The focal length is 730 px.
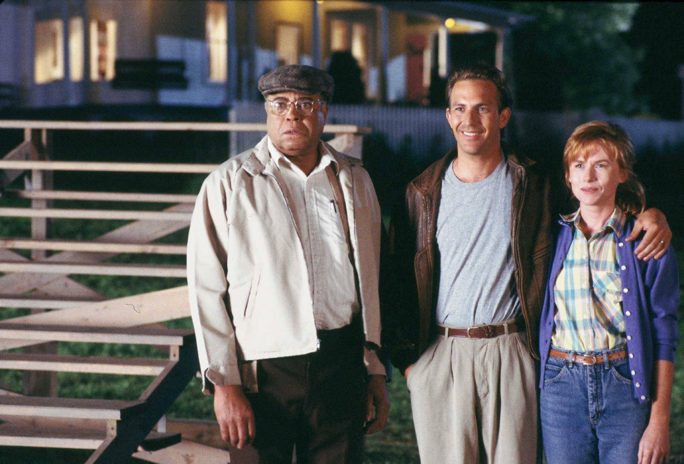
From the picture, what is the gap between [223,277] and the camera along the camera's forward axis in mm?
2809

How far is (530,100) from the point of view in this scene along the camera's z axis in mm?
19828

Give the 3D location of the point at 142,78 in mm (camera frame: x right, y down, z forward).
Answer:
(-4331, -3337, 15891)

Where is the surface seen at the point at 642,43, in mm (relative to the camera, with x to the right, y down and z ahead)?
(12426, -7793, 30266)

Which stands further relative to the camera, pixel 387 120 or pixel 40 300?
pixel 387 120

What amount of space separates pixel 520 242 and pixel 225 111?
13502mm

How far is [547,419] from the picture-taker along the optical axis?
2859 mm

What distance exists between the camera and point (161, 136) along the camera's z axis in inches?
616

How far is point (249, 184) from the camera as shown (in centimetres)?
284

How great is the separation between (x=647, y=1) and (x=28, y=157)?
29.9 metres

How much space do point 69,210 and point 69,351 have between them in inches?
118

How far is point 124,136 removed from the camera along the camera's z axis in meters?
15.3

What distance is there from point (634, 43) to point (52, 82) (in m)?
23.5

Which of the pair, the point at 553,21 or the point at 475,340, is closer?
the point at 475,340

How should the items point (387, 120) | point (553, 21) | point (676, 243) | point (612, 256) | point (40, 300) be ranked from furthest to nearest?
point (553, 21), point (387, 120), point (676, 243), point (40, 300), point (612, 256)

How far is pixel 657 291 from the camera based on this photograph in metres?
2.75

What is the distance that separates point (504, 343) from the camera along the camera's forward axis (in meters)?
3.00

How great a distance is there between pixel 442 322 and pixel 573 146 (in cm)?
89

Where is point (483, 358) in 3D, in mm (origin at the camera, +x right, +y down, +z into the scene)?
(582, 519, 3008)

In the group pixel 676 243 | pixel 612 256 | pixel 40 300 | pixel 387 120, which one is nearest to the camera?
pixel 612 256

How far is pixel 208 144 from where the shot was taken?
1512 cm

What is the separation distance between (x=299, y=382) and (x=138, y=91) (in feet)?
49.7

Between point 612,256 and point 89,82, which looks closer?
point 612,256
